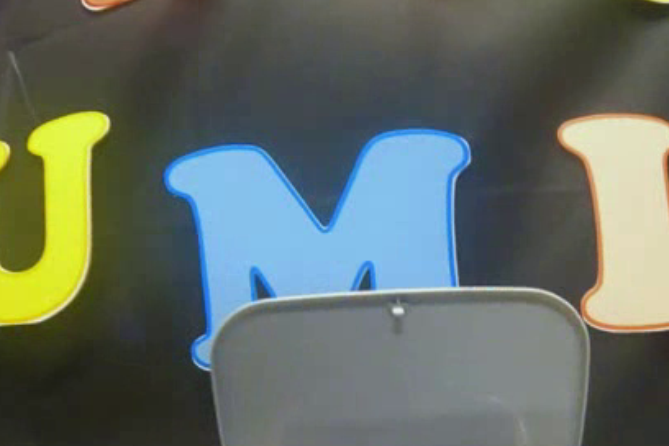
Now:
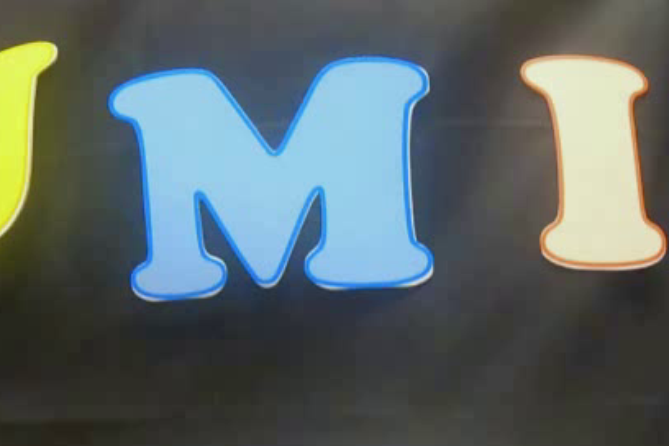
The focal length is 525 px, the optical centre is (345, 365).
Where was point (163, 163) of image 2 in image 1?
[219, 239]
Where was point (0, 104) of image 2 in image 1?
[57, 174]
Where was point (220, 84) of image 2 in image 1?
[270, 160]
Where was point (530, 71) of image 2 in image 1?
[567, 133]
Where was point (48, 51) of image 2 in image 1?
[100, 122]
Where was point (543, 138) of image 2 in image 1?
[582, 203]
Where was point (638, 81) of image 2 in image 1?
out of view
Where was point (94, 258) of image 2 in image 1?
[155, 329]
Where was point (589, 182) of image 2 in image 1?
[627, 246]
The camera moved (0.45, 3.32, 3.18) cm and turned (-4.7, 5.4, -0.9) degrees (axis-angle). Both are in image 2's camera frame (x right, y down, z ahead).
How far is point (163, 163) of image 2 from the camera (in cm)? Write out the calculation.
Same point in image 1: (219, 239)
Lens distortion: too large to triangulate
Depth: about 47.7 cm
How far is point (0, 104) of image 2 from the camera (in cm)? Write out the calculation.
Same point in image 1: (57, 174)
Lens distortion: too large to triangulate
Depth: about 42.9 cm
